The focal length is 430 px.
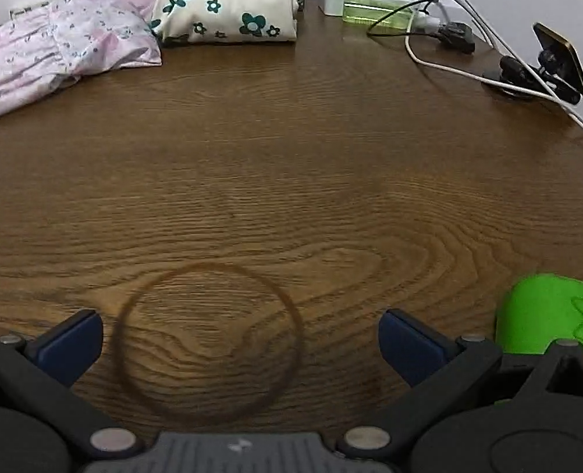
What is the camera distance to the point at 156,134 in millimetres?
280

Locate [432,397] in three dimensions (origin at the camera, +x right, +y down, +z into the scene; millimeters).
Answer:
(25, 28, 70)

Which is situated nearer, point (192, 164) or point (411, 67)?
point (192, 164)

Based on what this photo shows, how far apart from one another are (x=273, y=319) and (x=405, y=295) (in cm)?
6.1

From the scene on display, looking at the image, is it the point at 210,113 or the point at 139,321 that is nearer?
the point at 139,321

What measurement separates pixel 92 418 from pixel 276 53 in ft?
1.312

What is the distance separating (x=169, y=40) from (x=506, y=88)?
0.331 metres

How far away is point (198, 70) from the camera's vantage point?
36.3 centimetres

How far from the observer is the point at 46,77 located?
311mm

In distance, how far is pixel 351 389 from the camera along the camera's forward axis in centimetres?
15.9

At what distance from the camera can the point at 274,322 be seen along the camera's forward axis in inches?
7.07

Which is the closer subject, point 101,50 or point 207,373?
point 207,373

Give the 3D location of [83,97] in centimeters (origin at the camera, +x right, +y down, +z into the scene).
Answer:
(-17.3, -11.7, 32.2)

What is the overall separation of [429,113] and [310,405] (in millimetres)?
259

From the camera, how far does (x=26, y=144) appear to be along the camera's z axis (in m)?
0.268

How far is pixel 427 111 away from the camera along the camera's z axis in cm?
32.8

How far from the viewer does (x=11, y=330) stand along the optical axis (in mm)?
161

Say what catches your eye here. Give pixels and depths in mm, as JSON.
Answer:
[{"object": "worktop", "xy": [231, 176], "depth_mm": 251}, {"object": "pink clothes", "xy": [56, 54], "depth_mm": 326}]
